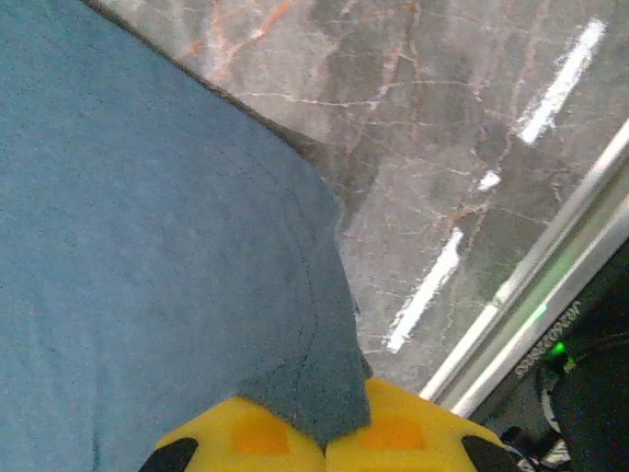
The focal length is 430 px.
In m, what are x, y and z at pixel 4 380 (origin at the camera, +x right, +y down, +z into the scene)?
(-0.159, 0.074, 0.224)

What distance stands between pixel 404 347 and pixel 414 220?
0.217ft

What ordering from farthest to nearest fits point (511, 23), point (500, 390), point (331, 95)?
1. point (500, 390)
2. point (331, 95)
3. point (511, 23)

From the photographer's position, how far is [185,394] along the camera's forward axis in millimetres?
207

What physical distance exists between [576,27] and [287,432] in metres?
0.14

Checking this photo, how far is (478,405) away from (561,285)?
0.08 m

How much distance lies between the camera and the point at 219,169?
160 millimetres

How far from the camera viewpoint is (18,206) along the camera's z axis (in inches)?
7.20

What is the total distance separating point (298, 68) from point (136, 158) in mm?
71

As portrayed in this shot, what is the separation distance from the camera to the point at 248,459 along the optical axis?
6.3cm

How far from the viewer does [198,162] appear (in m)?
0.16

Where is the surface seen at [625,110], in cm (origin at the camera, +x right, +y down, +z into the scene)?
(9.9, -4.0, 13.2)

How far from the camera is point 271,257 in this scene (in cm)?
16.7

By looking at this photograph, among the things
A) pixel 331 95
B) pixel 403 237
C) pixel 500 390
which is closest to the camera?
pixel 331 95

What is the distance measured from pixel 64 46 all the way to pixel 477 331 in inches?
7.68

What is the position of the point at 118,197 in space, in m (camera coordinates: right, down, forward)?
(-0.078, -0.015, 0.173)

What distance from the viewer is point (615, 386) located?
0.474 feet

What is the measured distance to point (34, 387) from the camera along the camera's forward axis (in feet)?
0.73

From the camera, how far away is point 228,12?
0.455 feet

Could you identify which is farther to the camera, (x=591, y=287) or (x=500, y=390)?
(x=500, y=390)

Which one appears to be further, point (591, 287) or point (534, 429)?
point (534, 429)

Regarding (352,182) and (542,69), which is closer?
(542,69)
